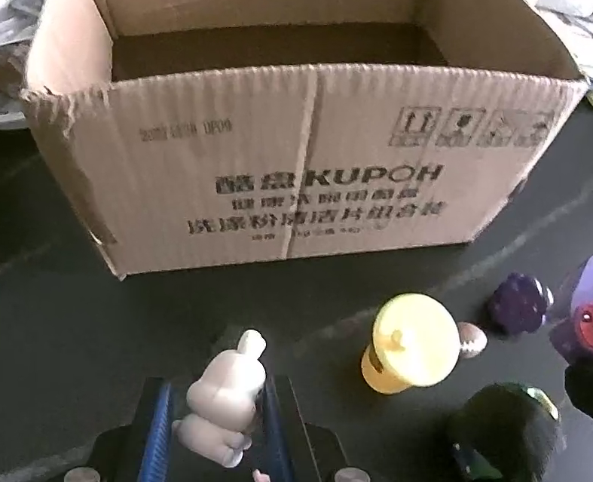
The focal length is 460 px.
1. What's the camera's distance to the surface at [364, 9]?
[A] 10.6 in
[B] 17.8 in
A
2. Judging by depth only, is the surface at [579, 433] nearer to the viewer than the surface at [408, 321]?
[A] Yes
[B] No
B
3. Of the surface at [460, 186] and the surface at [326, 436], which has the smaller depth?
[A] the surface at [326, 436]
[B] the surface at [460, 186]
A
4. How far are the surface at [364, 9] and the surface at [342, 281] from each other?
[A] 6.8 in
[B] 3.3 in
A
